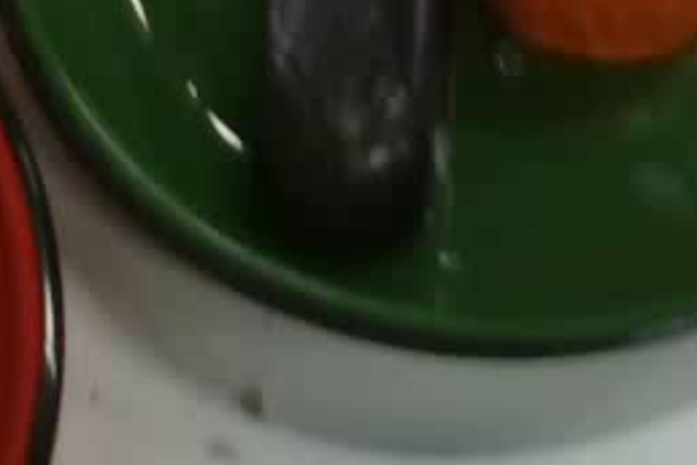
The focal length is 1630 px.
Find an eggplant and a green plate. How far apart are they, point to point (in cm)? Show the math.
Eggplant: at (363, 4), depth ≈ 32.6 cm
Green plate: at (620, 206), depth ≈ 34.8 cm
Gap across the image ≈ 6.5 cm
Depth gap = 34.8 - 32.6 = 2.2 cm
Straight-line distance = sqrt(gap across the image^2 + depth gap^2) = sqrt(6.5^2 + 2.2^2) = 6.9 cm
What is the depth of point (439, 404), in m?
0.344
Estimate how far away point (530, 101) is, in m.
0.355
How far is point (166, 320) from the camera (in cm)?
35.0
